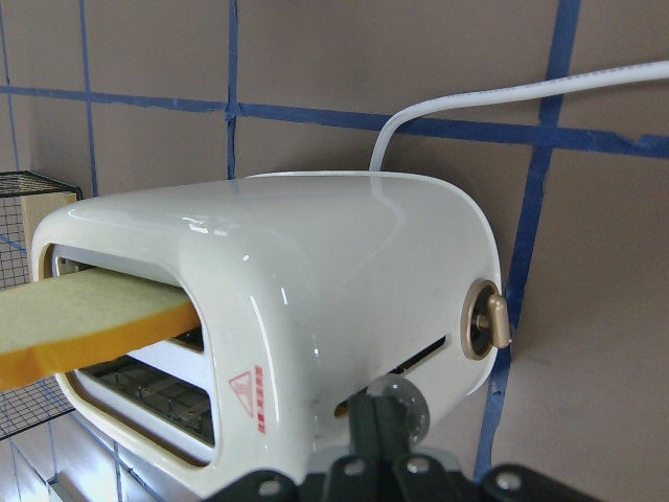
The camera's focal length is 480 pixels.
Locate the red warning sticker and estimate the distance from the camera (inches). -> [247, 395], 6.5in
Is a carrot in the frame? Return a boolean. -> false
